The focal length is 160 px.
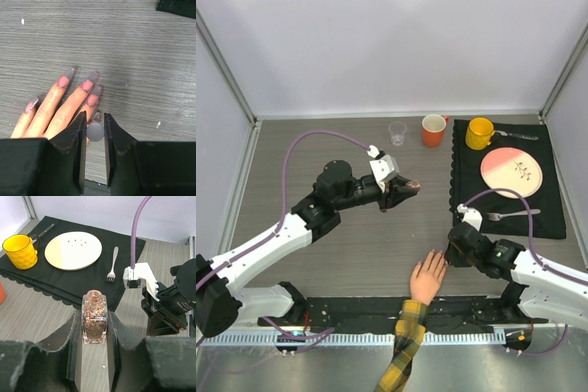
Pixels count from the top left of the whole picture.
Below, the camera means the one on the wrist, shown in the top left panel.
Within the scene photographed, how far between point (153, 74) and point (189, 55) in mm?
35

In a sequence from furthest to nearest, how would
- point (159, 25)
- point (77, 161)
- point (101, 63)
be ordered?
point (101, 63) → point (159, 25) → point (77, 161)

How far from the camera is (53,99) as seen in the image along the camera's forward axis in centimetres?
16.9

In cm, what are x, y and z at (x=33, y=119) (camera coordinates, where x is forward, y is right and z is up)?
(17.9, -7.2, -2.4)

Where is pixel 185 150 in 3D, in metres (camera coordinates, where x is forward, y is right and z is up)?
(0.033, 0.018, -0.011)

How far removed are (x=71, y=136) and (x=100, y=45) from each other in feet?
0.345

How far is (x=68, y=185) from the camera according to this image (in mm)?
62

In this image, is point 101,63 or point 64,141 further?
point 101,63

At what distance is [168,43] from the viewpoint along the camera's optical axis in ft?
0.477

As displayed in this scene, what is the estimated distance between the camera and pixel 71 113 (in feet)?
0.553

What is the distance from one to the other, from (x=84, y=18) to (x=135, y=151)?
0.155 metres

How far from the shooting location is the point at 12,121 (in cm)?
21.8

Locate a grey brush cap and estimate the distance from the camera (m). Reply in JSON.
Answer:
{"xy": [95, 132], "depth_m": 0.114}

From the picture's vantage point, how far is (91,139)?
0.379 ft

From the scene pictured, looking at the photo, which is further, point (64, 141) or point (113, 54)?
point (113, 54)

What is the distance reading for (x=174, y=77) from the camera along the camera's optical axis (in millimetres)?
152

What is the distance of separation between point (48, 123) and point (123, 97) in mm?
87

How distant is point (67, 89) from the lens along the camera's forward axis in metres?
0.183
